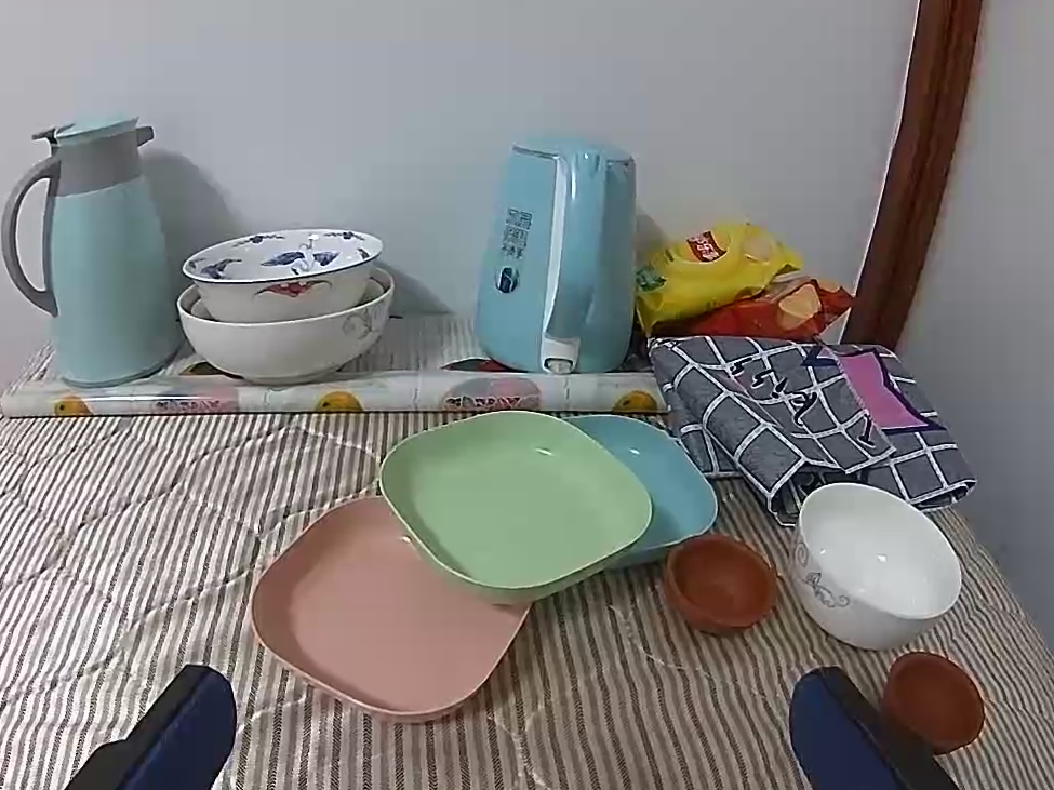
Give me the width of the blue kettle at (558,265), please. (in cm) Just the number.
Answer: 13.0
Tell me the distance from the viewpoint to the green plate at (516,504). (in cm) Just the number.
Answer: 41.5
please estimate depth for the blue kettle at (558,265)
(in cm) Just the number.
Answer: 47.9
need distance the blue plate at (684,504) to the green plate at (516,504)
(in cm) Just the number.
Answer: 12.5
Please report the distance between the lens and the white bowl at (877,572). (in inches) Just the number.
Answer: 16.3
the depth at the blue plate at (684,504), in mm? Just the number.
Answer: 456
